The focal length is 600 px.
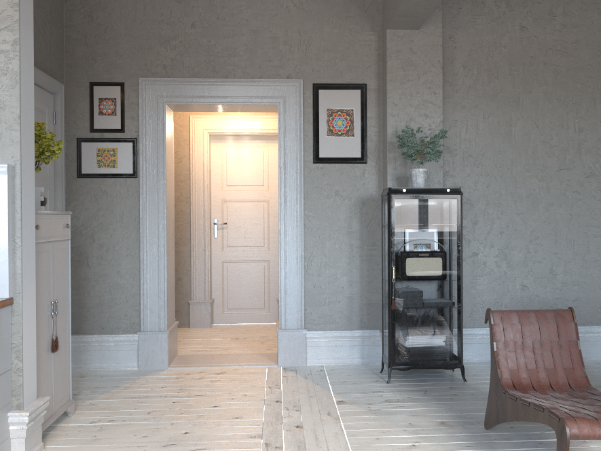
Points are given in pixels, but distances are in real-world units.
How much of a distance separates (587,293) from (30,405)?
14.4ft

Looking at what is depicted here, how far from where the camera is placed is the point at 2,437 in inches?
116

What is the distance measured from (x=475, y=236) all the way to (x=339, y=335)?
1.44 metres

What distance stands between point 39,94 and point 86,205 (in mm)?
993

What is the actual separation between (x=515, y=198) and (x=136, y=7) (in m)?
3.58

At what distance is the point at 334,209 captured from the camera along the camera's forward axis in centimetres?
508

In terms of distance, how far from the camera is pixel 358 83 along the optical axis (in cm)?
506

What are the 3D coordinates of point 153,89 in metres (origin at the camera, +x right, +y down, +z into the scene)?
(-1.21, -1.12, 4.99)

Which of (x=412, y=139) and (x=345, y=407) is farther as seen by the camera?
(x=412, y=139)

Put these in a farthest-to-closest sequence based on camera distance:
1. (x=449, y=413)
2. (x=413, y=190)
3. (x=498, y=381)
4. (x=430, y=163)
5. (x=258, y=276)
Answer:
(x=258, y=276) → (x=430, y=163) → (x=413, y=190) → (x=449, y=413) → (x=498, y=381)

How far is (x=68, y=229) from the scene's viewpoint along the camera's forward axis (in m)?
3.83

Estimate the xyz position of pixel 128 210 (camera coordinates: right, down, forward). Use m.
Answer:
(-1.42, -0.13, 5.02)

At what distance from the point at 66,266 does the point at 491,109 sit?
3598 millimetres

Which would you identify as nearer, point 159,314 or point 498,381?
point 498,381

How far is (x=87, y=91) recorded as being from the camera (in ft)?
16.4

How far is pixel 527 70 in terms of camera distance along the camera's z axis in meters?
5.13

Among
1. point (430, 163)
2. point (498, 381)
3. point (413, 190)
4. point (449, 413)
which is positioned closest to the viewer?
point (498, 381)

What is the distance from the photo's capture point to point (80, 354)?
501 cm

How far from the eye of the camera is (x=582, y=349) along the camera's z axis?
5.17m

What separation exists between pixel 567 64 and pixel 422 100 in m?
1.39

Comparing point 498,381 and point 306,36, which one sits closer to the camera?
point 498,381

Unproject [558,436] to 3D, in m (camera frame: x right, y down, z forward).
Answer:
(1.12, 0.91, 2.58)

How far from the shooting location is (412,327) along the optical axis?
4496mm
